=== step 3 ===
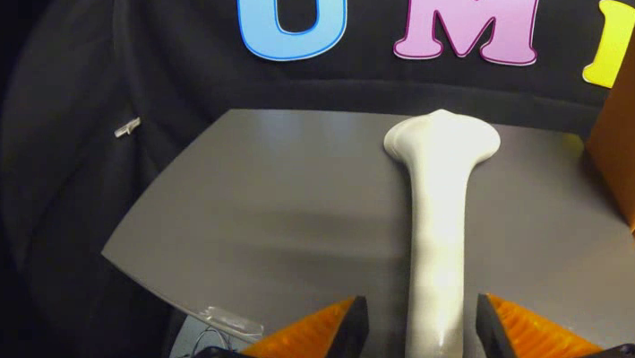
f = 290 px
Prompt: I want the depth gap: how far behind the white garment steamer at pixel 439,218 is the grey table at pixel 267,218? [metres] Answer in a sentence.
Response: The grey table at pixel 267,218 is 0.077 meters farther back.

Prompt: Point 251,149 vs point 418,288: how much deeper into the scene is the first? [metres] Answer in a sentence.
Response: I'd say 0.199 meters.

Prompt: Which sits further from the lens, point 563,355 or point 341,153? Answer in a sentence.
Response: I think point 341,153.

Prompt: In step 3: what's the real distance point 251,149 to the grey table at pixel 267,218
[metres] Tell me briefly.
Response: About 0.126 meters, straight-line.

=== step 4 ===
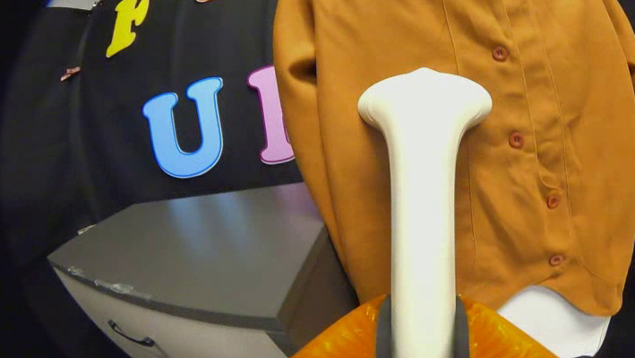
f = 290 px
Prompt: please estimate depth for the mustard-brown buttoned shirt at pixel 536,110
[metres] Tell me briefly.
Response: Close to 0.214 meters.

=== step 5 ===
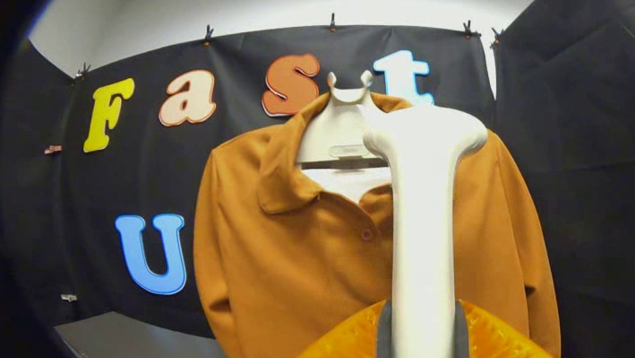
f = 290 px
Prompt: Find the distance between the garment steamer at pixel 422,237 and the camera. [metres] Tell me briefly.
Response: About 0.120 meters.

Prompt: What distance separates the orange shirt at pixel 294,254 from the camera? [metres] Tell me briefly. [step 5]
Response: Maybe 0.307 meters.

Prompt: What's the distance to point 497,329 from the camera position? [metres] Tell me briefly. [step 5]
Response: Roughly 0.083 meters from the viewpoint.

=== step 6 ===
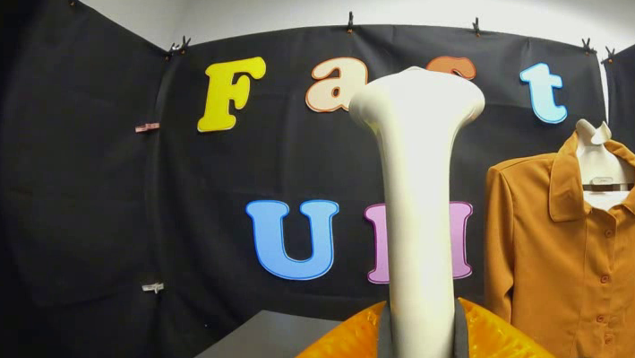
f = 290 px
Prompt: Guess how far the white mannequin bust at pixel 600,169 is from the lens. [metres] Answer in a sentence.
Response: That's 0.318 meters.

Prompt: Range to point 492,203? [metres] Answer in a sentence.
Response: It's roughly 0.391 meters from the lens.

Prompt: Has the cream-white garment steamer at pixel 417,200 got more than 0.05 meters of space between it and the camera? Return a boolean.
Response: True

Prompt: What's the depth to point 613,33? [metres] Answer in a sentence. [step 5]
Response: That's 0.310 meters.

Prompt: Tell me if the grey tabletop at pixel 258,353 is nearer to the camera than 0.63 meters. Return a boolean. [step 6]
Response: True

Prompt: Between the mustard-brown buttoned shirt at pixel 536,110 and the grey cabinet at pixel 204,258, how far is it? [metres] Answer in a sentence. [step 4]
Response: I get 0.354 meters.

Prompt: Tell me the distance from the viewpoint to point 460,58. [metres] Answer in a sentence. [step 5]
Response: That's 0.977 meters.

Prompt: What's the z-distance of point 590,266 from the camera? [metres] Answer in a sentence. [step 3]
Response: The depth is 0.137 meters.

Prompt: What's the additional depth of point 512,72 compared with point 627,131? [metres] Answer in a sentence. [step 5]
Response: That's about 0.482 meters.

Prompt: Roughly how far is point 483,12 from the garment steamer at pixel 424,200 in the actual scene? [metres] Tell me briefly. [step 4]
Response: Close to 0.239 meters.

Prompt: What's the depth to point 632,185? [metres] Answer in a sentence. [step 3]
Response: Its depth is about 0.146 meters.

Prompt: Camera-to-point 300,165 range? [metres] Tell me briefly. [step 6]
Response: Somewhere near 0.978 meters.

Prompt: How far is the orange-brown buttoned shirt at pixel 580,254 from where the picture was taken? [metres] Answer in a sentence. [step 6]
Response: It's about 0.300 meters away.

